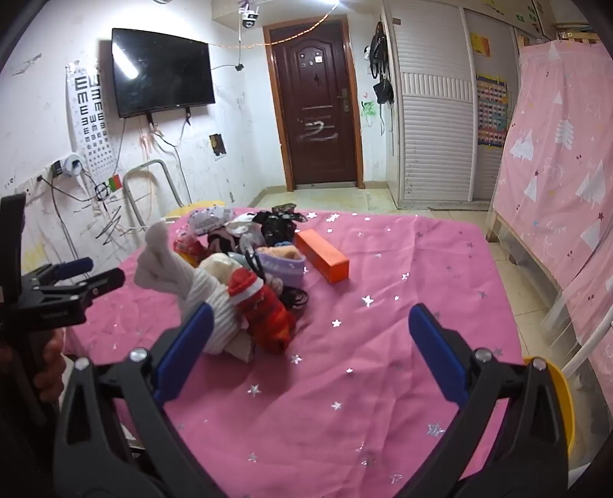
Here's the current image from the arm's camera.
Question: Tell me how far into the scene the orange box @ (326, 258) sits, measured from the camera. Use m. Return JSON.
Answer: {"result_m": 0.253}

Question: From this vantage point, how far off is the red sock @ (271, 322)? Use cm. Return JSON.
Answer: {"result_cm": 16.9}

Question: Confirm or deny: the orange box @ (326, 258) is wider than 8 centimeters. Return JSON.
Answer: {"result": false}

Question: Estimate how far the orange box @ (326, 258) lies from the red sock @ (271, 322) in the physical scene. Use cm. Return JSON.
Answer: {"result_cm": 10.5}

